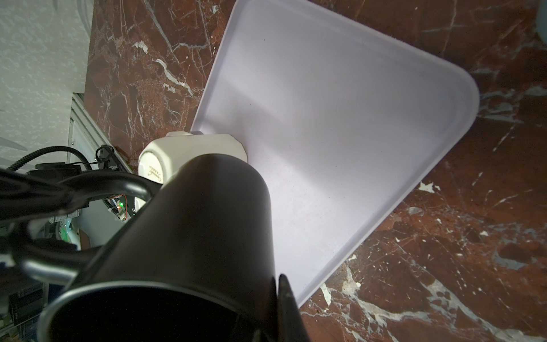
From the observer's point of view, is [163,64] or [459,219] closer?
[459,219]

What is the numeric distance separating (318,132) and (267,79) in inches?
3.58

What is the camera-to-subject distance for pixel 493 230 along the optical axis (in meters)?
0.157

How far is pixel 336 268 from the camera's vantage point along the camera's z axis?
211mm

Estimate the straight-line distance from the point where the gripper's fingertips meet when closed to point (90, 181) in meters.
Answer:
0.105

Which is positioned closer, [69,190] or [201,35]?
[69,190]

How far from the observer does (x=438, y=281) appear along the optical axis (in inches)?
7.06

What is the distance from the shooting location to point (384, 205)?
19.0 centimetres

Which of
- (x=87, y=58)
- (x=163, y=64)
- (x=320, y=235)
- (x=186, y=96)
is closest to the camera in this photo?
(x=320, y=235)

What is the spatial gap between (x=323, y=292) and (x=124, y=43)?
0.552 meters

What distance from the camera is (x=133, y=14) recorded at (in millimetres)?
365

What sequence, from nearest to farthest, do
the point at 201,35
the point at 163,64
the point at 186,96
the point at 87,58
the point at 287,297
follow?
1. the point at 287,297
2. the point at 201,35
3. the point at 186,96
4. the point at 163,64
5. the point at 87,58

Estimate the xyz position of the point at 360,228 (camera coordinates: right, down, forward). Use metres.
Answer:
(0.099, 0.055, 0.204)

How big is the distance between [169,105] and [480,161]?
1.343 ft

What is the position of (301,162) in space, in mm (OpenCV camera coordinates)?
(41, -12, 230)

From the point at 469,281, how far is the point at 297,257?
160 millimetres

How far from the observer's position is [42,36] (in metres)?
0.450

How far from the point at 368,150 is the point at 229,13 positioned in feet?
0.802

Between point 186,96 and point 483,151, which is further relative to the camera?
point 186,96

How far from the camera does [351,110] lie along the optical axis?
0.196m

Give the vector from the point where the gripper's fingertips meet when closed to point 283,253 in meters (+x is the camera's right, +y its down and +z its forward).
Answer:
(0.021, 0.051, 0.163)

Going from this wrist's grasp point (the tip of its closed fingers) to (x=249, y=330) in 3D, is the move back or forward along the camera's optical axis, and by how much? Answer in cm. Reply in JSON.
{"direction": "back", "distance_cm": 3.5}

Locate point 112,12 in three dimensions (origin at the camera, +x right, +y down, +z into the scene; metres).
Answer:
(-0.323, -0.312, 0.400)

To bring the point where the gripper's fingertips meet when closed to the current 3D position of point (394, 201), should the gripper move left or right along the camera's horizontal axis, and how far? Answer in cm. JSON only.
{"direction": "right", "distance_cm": 11.8}

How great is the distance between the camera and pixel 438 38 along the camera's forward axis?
0.526 ft

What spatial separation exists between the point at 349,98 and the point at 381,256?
15.7 centimetres

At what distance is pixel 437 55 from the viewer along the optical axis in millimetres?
162
